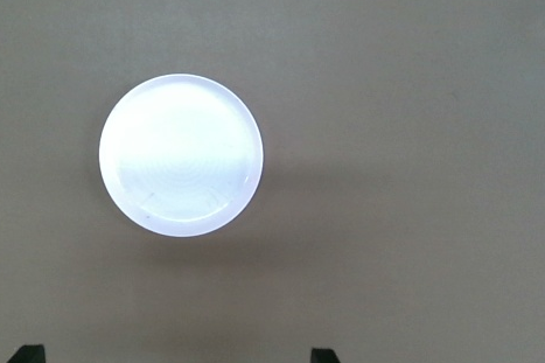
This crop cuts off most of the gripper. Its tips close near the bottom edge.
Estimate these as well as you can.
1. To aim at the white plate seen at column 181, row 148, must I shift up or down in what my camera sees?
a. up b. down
a. up
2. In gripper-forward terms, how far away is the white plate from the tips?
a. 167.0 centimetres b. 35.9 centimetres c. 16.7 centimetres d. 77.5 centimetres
b. 35.9 centimetres
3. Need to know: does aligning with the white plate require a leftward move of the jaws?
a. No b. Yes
b. Yes
